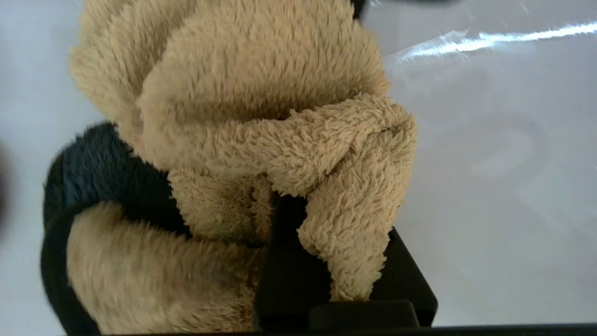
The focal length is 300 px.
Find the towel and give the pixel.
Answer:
[260, 116]

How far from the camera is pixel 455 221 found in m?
0.13

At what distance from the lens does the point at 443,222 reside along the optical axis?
0.13 meters

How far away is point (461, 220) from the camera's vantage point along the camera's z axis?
134 mm
